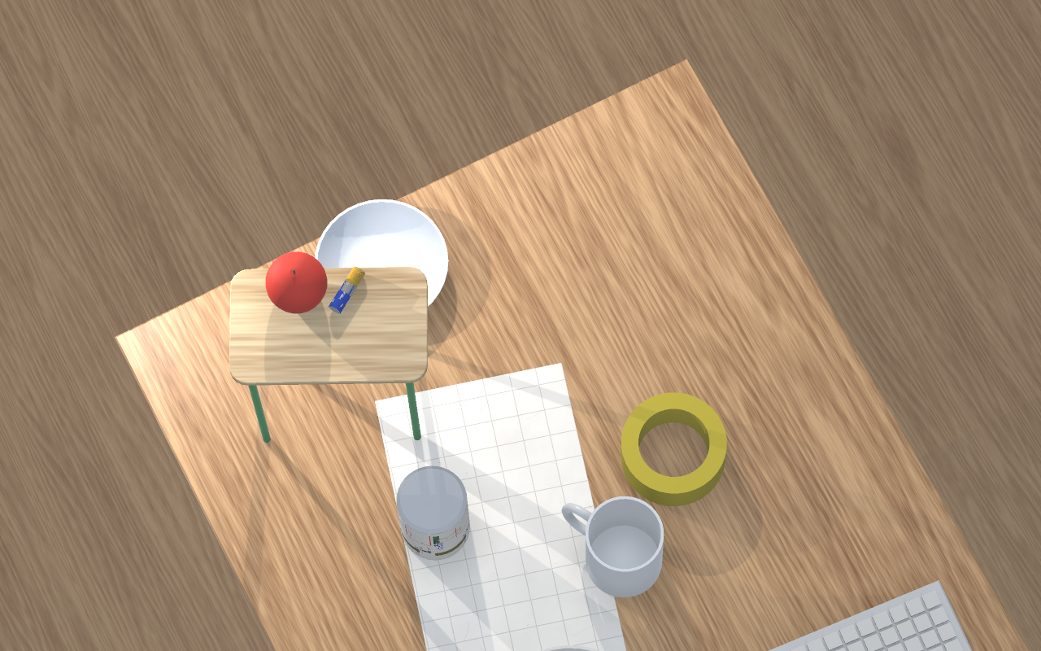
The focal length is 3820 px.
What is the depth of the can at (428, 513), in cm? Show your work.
Actual size: about 7.2 cm
Endpoints: (399, 517), (467, 508)
Size in the image = sqrt((467 - 399)^2 + (517 - 508)^2) = 69 px
Distance = focal length * actual size / size in the image = 3820 * 7.2 / 69 = 398.6 cm
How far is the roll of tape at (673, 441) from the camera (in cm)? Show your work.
Actual size: about 12.1 cm
Endpoints: (671, 505), (676, 392)
Size in the image = sqrt((676 - 671)^2 + (505 - 392)^2) = 113 px
Distance = focal length * actual size / size in the image = 3820 * 12.1 / 113 = 409.0 cm
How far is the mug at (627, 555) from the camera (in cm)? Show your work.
Actual size: about 10.7 cm
Endpoints: (605, 501), (643, 591)
Size in the image = sqrt((643 - 605)^2 + (591 - 501)^2) = 98 px
Distance = focal length * actual size / size in the image = 3820 * 10.7 / 98 = 417.1 cm
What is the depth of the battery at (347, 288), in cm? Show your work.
Actual size: about 5.3 cm
Endpoints: (333, 311), (360, 268)
Size in the image = sqrt((360 - 333)^2 + (311 - 268)^2) = 51 px
Distance = focal length * actual size / size in the image = 3820 * 5.3 / 51 = 397.0 cm
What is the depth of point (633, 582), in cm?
400.7
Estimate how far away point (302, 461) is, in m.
4.12
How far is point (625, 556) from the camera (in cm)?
407.2
